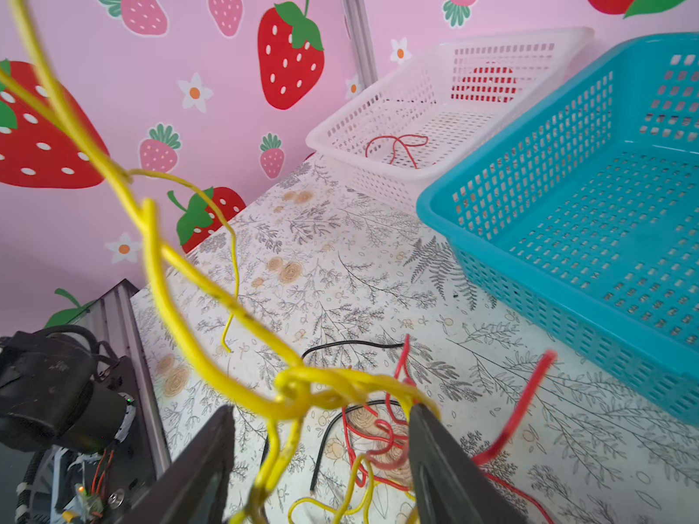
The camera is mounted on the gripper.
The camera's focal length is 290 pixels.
Q: depth from camera for the point at (x=26, y=283)
Answer in centimetres.
A: 45.9 cm
Q: What is the true 3D distance from the point at (x=12, y=290) to the point at (x=25, y=229), in centimetres?
A: 10.7 cm
Q: the point at (x=600, y=497) further than 53 cm from cam
Yes or no?
A: No
Q: Could you check which is nearer to the camera, the point at (x=655, y=471) or the point at (x=586, y=399)?
A: The point at (x=655, y=471)
Q: Which would the camera see as farther away: the point at (x=409, y=24) or the point at (x=12, y=290)?
A: The point at (x=409, y=24)
Q: From the viewpoint of this shot, is the point at (x=25, y=229) under 21 cm away? Yes or no?
A: No
Q: Checking: how far is the point at (x=655, y=471) from the point at (x=409, y=24), in centimetres?
A: 72.0 cm
